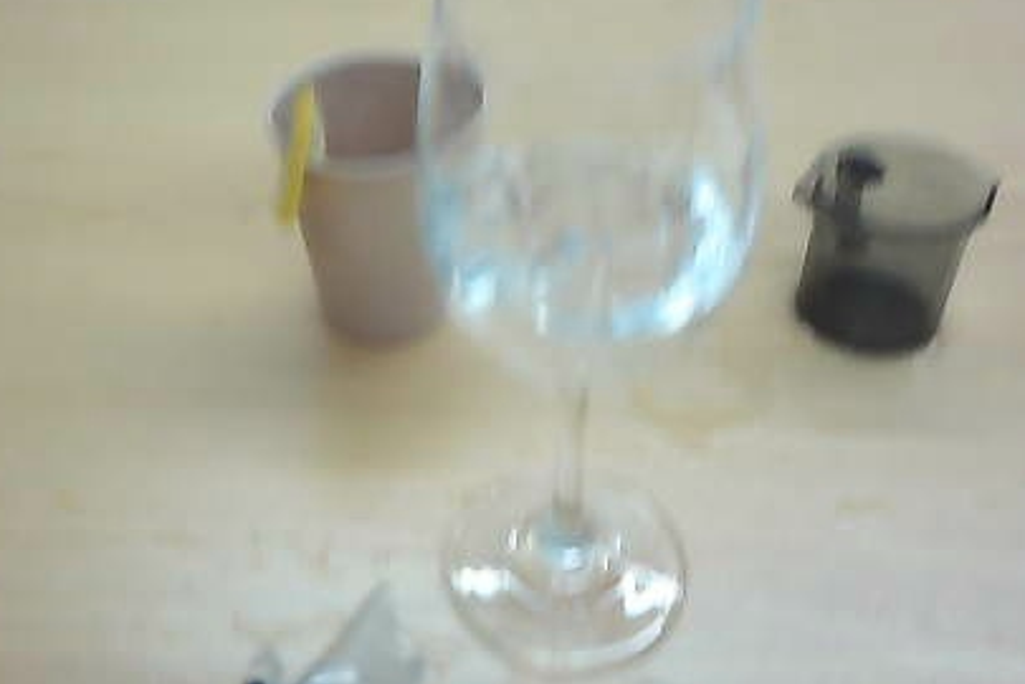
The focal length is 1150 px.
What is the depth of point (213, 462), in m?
0.401
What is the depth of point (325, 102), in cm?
43.0
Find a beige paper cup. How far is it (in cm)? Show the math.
Position in the image: (378, 285)
Opposite edges: (340, 53), (372, 343)
Size in pixels = √((372 − 340)² + (343 − 53)²) = 292 px
Physical size ≈ 10.9 cm
Distance from the camera = focal length × physical size ÷ size in pixels = 1150 × 10.9 ÷ 292 = 42.9 cm
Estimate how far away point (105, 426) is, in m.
0.417
